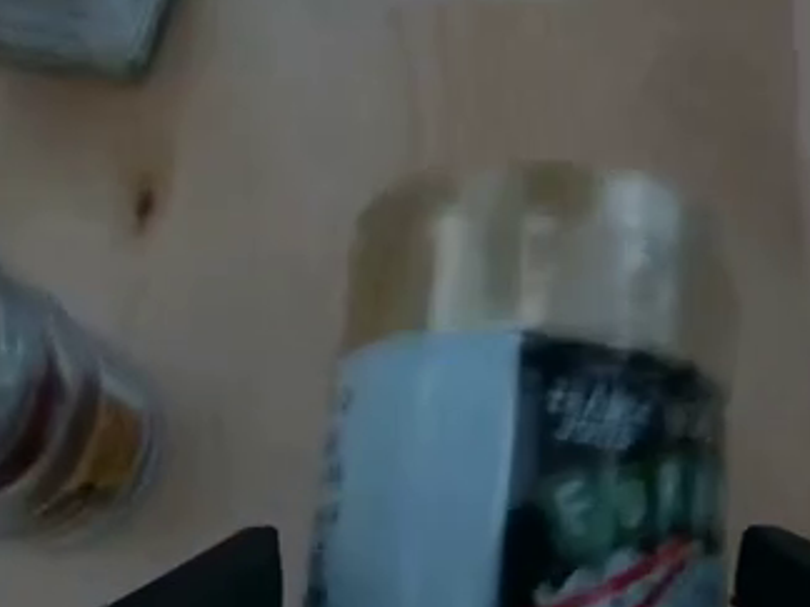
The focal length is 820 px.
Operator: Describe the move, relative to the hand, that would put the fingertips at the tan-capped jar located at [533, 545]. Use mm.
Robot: 0 millimetres right, then 12 millimetres up, then 17 millimetres back
